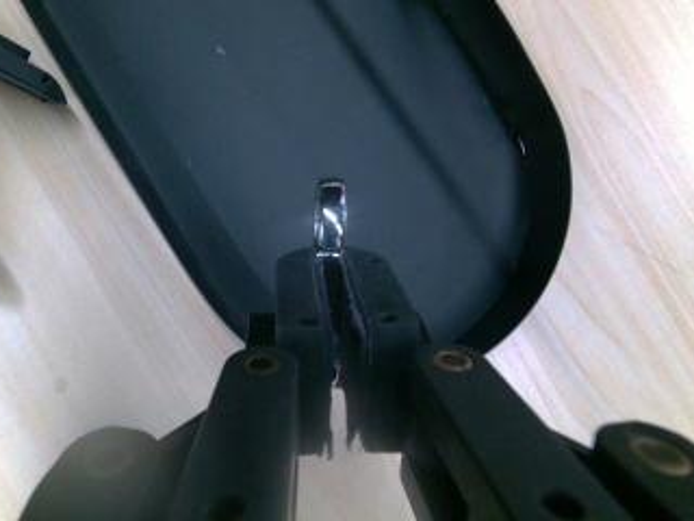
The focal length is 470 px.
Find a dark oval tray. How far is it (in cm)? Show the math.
Pixel: (252, 96)
Opposite edges: (129, 174), (569, 174)
Size in the image = 569 - 129 = 440 px
Actual size ~ 18.2 cm
Distance = focal length * actual size / size in the image = 470 * 18.2 / 440 = 19.4 cm
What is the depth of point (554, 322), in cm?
21.7
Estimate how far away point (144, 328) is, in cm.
21.0
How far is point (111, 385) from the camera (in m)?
0.211
